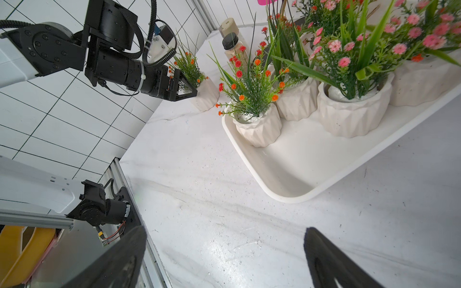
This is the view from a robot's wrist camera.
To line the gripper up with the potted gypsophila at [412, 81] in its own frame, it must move 61 millimetres up.
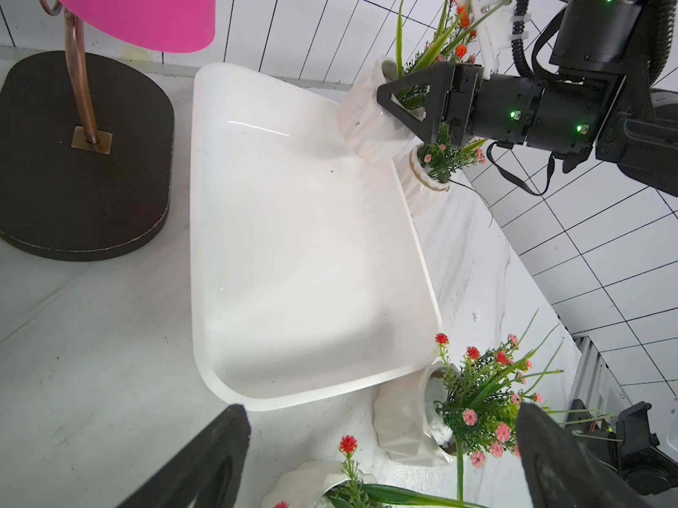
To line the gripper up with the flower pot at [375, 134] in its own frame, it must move 54 millimetres up.
